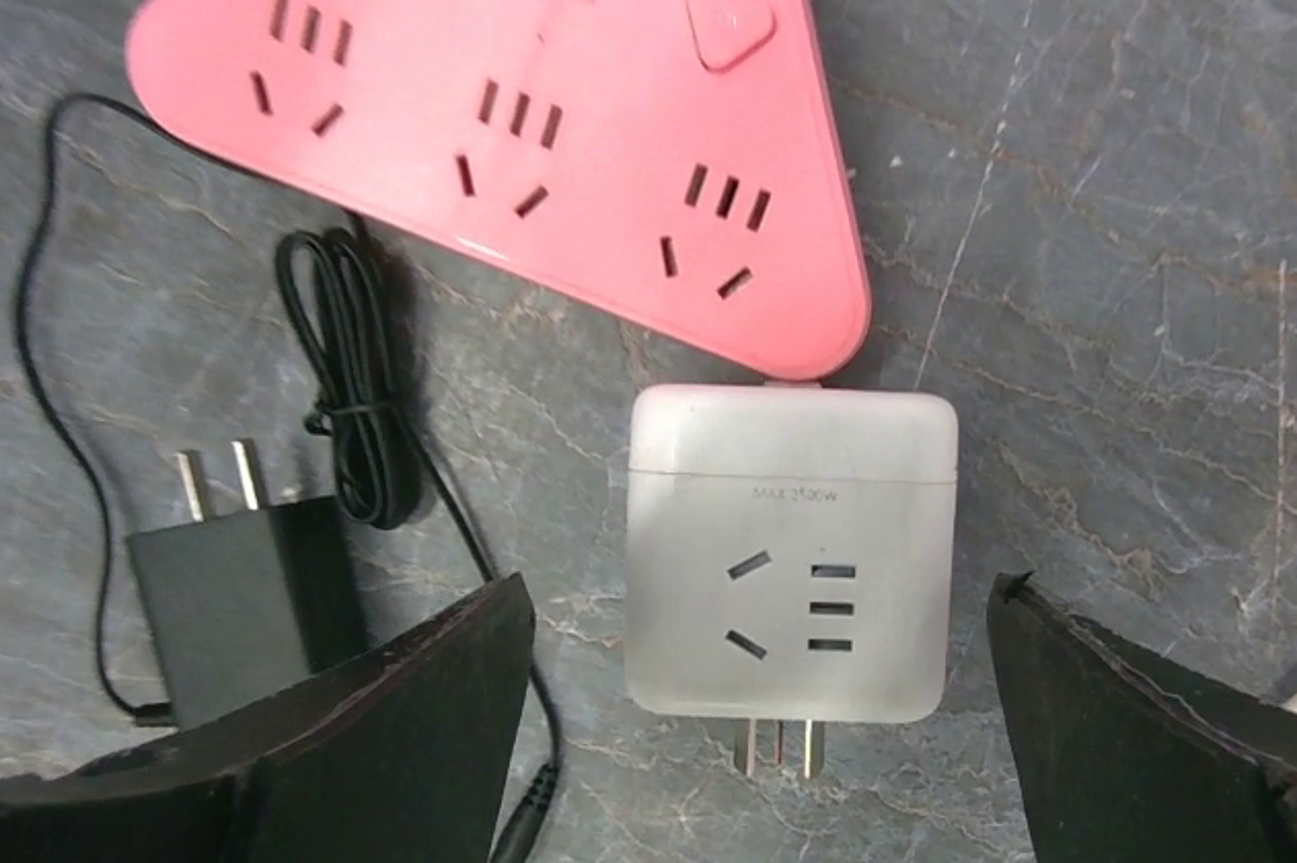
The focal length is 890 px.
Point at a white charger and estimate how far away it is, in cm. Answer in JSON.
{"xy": [788, 477], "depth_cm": 14.9}
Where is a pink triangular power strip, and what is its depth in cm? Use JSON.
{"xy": [595, 138], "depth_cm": 16.5}
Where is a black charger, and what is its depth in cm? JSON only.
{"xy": [249, 594], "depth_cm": 18.2}
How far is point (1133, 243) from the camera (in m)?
0.200
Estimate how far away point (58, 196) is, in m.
0.200
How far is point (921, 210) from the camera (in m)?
0.200
